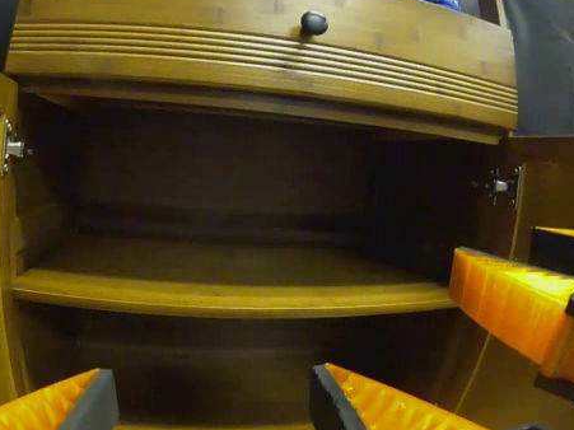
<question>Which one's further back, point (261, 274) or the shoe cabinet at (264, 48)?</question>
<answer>Point (261, 274)</answer>
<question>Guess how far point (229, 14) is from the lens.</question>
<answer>~0.336 m</answer>
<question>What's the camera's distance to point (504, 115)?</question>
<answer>~0.408 m</answer>
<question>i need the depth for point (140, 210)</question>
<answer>~0.692 m</answer>
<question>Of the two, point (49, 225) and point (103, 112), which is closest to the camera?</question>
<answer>Point (49, 225)</answer>
